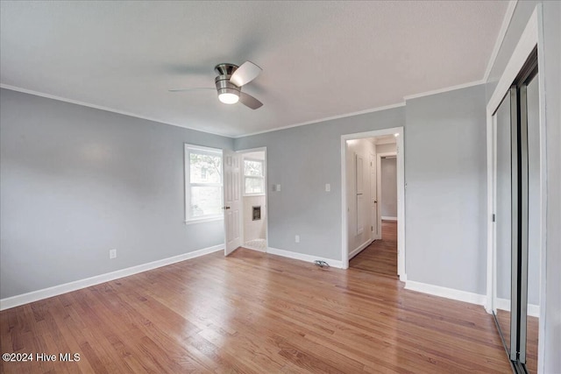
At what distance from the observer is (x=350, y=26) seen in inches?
61.5

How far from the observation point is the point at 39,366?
66.1 inches

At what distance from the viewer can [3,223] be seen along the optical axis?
244cm

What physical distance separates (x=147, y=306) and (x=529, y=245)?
3362 mm

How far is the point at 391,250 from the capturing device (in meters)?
4.55

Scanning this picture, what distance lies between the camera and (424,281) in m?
2.73

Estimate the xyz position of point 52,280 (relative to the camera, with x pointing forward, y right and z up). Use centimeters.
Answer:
(274, -278, -114)

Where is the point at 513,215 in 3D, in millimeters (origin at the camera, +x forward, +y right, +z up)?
(1724, 1779, -221)

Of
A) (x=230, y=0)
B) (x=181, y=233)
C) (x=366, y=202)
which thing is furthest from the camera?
(x=366, y=202)

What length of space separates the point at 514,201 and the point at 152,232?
4373 mm

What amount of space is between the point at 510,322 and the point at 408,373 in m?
0.91

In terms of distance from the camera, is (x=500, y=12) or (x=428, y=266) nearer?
(x=500, y=12)

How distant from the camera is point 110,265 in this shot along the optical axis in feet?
10.6

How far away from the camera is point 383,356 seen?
1.72 m

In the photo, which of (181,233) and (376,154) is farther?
(376,154)

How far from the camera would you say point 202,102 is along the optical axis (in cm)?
294

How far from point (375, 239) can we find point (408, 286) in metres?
2.64

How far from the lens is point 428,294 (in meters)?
2.68

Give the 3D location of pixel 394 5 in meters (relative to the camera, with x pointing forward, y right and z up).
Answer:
(1.38, 0.70, 1.11)

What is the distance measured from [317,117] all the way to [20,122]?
12.3 ft

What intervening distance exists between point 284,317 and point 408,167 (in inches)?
89.6

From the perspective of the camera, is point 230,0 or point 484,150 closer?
point 230,0

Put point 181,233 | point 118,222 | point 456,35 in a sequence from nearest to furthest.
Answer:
point 456,35
point 118,222
point 181,233
